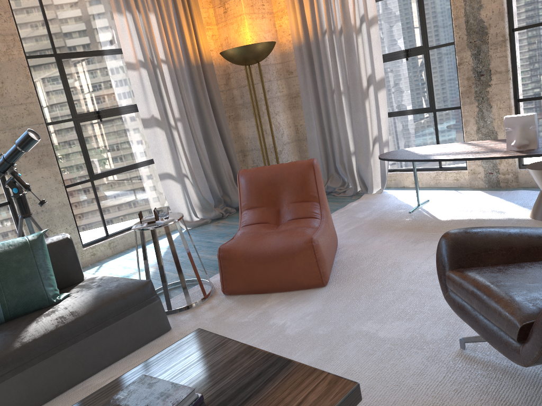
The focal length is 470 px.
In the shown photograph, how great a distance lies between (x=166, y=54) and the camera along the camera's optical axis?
5.15m

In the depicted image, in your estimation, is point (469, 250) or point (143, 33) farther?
point (143, 33)

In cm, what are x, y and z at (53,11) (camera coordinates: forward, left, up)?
(452, 210, 185)

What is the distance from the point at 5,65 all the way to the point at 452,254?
4051mm

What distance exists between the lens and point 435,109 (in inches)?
192

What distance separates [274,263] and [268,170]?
34.7 inches

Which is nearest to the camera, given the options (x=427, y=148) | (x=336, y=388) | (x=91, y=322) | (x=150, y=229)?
(x=336, y=388)

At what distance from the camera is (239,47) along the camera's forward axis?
4.75 metres

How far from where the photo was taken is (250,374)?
1.77 metres

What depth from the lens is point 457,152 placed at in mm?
3930

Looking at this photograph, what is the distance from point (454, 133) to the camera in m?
4.81

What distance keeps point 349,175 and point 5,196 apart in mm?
3477

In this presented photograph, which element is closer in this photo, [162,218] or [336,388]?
[336,388]

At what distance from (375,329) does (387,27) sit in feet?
11.8

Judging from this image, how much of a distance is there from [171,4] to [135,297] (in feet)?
12.2

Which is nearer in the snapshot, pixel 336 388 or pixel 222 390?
pixel 336 388

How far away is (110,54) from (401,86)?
311cm

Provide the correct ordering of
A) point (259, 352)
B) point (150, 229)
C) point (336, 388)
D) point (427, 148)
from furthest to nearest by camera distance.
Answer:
1. point (427, 148)
2. point (150, 229)
3. point (259, 352)
4. point (336, 388)

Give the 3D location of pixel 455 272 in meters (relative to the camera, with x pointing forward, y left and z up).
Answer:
(2.01, -0.79, -0.30)

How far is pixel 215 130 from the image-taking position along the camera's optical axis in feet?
18.4

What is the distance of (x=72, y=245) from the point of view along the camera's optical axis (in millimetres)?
3064

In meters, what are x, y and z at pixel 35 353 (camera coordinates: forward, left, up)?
(2.38, 1.19, -0.76)

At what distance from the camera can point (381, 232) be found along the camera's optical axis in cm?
393
